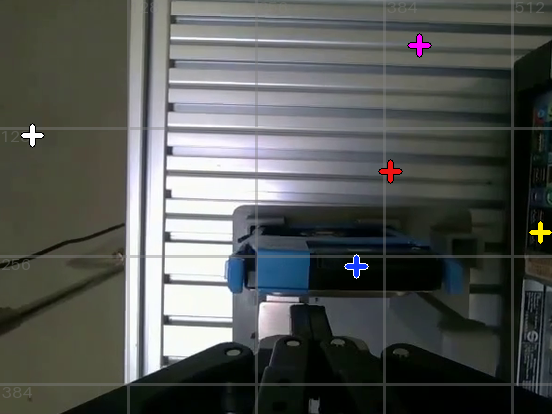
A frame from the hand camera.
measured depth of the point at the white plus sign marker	1.14 meters
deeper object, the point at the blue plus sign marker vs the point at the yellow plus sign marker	the point at the yellow plus sign marker
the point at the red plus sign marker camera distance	0.33 meters
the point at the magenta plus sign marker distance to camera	0.33 meters
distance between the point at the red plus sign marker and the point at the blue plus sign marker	0.17 meters
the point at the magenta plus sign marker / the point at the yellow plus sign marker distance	0.19 meters
